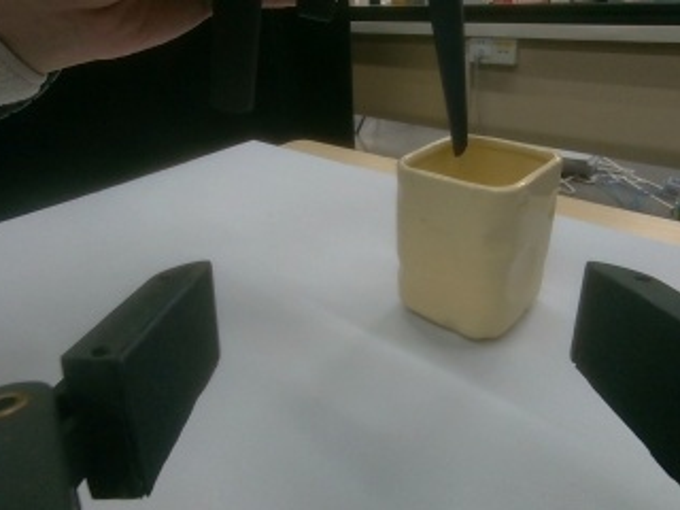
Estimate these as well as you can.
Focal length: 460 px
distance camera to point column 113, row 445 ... 2.6 inches
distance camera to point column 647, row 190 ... 74.4 inches
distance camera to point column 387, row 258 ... 15.7 inches
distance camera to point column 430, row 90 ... 61.0 inches
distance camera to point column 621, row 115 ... 52.5 inches
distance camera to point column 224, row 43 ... 9.3 inches
